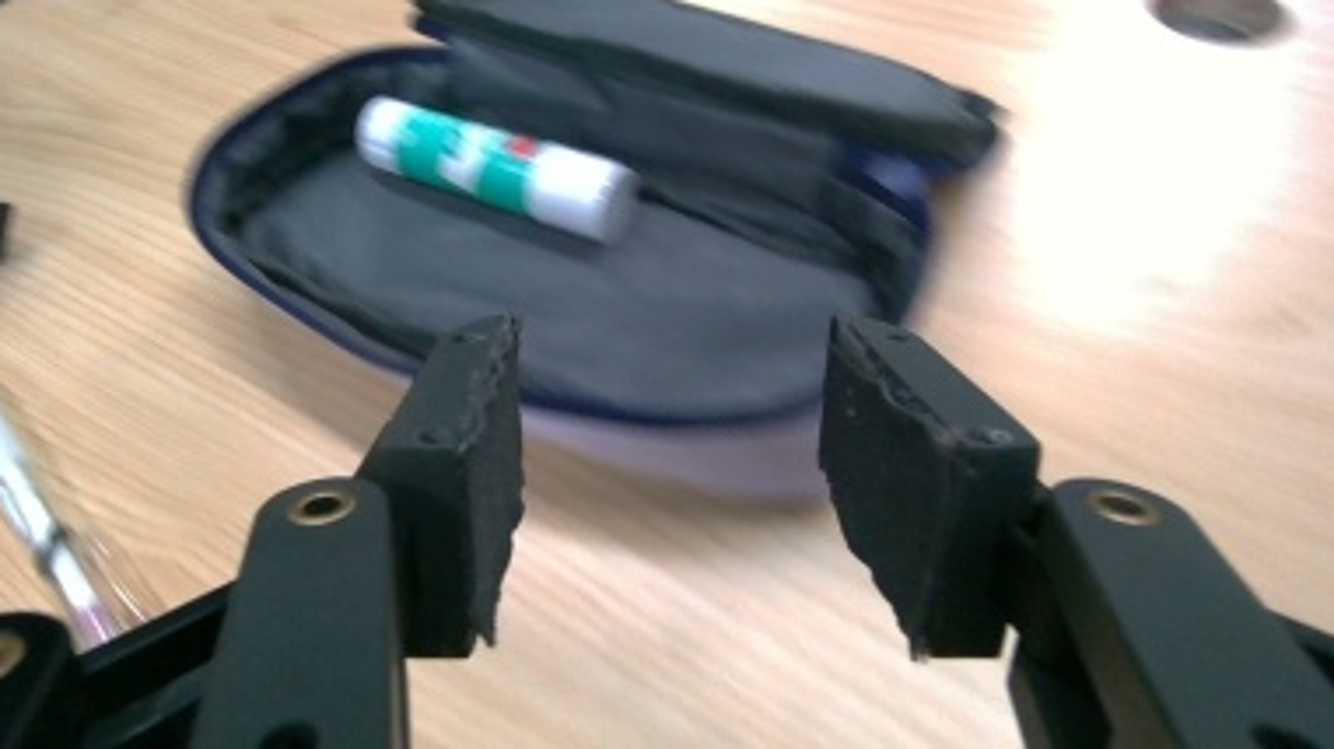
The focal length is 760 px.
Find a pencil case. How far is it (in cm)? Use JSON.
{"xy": [786, 134], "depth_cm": 22.5}
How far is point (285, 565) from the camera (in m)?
0.060
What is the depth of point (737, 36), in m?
0.279
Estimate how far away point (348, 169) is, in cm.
27.9
